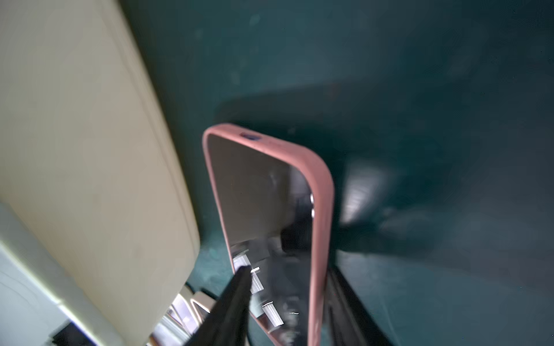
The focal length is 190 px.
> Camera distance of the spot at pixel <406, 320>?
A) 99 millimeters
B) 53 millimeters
A)
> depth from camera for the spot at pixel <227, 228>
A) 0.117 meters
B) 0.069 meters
A)
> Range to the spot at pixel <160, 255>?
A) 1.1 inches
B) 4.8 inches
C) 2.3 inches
B)
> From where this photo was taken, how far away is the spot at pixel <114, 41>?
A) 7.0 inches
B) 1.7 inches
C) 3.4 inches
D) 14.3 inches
C)
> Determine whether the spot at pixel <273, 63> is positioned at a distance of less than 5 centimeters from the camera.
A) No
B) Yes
A)
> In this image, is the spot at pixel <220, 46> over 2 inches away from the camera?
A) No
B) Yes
B)
